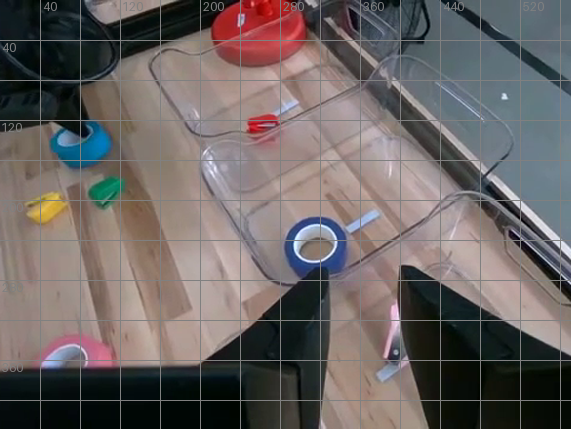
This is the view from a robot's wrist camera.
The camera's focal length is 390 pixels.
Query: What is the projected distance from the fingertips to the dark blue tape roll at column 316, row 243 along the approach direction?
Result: 26.6cm
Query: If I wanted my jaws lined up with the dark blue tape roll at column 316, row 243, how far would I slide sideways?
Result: Left: 2.8cm
